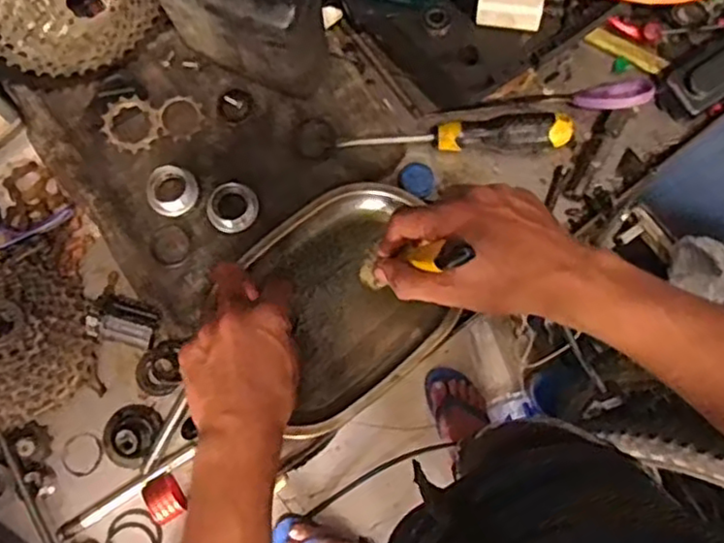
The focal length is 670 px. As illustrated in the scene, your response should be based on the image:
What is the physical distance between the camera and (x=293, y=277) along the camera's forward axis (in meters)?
0.570

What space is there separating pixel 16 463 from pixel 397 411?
0.954 meters

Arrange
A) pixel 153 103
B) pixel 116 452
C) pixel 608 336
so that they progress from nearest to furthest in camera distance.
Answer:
pixel 608 336 < pixel 116 452 < pixel 153 103

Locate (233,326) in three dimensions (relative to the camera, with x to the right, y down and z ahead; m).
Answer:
(-0.090, 0.038, 0.463)

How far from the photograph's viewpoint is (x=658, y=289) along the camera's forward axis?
1.400 ft

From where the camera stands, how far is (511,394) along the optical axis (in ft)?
4.404

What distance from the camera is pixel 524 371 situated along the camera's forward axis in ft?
4.320

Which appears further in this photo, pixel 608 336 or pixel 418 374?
pixel 418 374

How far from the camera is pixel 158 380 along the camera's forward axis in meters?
0.550

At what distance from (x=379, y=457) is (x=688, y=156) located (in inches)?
31.65

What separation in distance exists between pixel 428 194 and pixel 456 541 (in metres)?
0.277

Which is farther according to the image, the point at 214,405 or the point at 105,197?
the point at 105,197

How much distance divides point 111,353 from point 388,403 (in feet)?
2.964

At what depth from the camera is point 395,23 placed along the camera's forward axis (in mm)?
555

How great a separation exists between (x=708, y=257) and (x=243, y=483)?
0.888 meters

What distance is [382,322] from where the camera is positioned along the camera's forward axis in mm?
576

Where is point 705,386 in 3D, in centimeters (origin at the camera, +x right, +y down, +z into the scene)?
(20.0, 6.7, 40.3)

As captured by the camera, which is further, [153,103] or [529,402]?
[529,402]

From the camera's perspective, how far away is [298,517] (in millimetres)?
1314

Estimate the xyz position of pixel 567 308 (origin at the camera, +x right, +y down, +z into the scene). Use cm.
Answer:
(12.9, 2.3, 42.9)

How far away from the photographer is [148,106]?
0.588 metres

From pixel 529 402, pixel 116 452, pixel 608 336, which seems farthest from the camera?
pixel 529 402

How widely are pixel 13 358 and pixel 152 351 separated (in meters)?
0.104
